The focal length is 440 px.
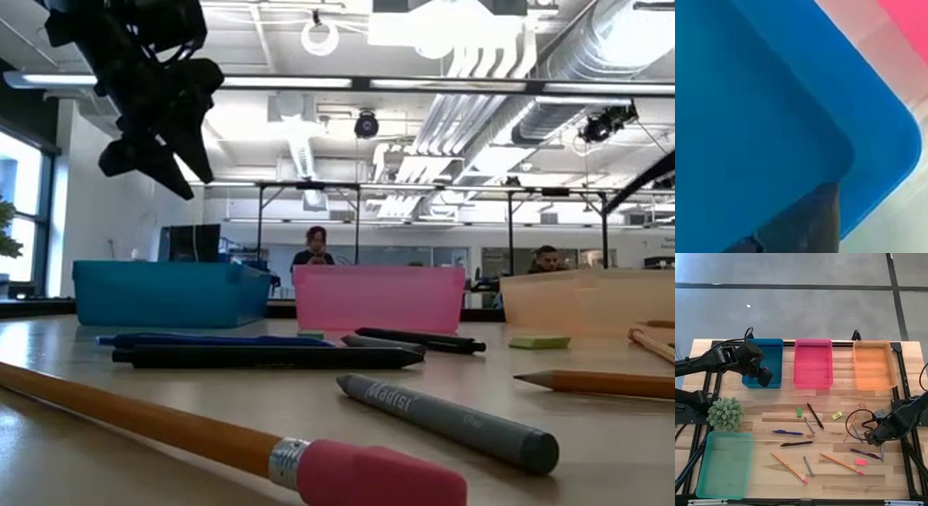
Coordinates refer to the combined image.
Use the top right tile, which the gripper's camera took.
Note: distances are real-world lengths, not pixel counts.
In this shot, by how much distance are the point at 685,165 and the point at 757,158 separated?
0.04m

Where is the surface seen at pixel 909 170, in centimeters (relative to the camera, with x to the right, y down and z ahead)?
(4.9, 2.0, 19.4)

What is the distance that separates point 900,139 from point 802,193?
7.0 centimetres

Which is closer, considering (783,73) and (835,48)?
(835,48)

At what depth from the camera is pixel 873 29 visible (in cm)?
27.4

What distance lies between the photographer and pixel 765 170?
0.25m

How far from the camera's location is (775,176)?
249mm

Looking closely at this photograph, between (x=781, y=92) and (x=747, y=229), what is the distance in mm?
77

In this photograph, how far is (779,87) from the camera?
0.26 meters

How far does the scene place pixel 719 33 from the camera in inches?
10.12

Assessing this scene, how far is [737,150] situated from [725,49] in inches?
2.23

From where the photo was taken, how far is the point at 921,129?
26.8cm

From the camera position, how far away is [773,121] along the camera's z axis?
0.25m

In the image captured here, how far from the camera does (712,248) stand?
23.9 cm

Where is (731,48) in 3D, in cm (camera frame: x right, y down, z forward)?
(-3.8, -4.4, 25.7)

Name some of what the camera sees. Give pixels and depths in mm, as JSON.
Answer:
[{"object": "bin", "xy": [852, 136], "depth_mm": 255}]

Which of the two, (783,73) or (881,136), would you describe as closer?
(881,136)

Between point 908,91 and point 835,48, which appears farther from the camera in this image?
point 908,91
